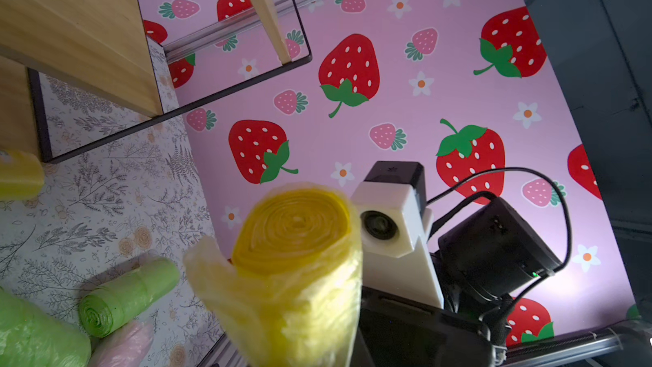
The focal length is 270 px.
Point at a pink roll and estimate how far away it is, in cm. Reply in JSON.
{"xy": [121, 351], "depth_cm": 32.5}
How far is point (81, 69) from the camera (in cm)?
23.4
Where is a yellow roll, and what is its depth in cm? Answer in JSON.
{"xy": [289, 319], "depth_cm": 6.7}
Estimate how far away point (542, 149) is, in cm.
65.5
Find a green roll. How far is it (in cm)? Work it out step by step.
Pixel: (126, 295)
Endpoints: (117, 277), (140, 312)
Span in the image = √((140 − 117)² + (312 − 277)²) = 42 px
Physical span ≈ 5.3 cm
Depth = focal length × physical span ÷ span in the image = 270 × 5.3 ÷ 42 = 34.1 cm
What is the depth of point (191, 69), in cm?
78.1
